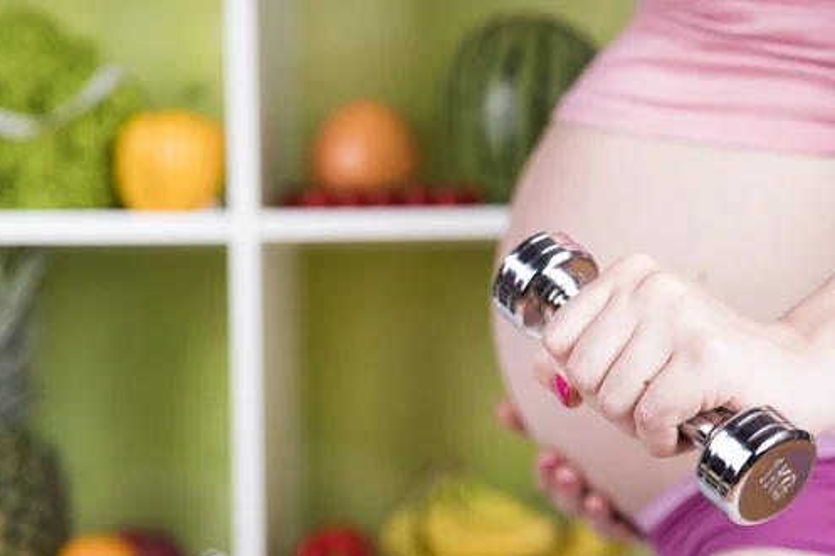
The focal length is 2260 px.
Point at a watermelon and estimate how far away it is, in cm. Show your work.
Pixel: (506, 96)
Edge pixels: (464, 182), (546, 17)
Size in the image = √((546 − 464)² + (182 − 17)²) = 184 px
True size ≈ 15.5 cm
Depth = focal length × true size / size in the image = 2260 × 15.5 / 184 = 190.4 cm
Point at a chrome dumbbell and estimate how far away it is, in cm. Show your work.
Pixel: (721, 435)
Edge pixels: (509, 254), (792, 499)
Size in the image = √((792 − 509)² + (499 − 254)²) = 374 px
True size ≈ 17.9 cm
Depth = focal length × true size / size in the image = 2260 × 17.9 / 374 = 108.2 cm
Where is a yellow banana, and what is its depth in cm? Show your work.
Pixel: (488, 531)
Edge pixels: (422, 526), (560, 535)
Size in the image = √((560 − 422)² + (535 − 526)²) = 138 px
True size ≈ 11.7 cm
Depth = focal length × true size / size in the image = 2260 × 11.7 / 138 = 191.6 cm
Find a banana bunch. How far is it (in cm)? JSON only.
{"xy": [486, 553], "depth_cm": 190.8}
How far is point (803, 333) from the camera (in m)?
1.145
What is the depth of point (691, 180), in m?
1.299
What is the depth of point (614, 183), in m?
1.326
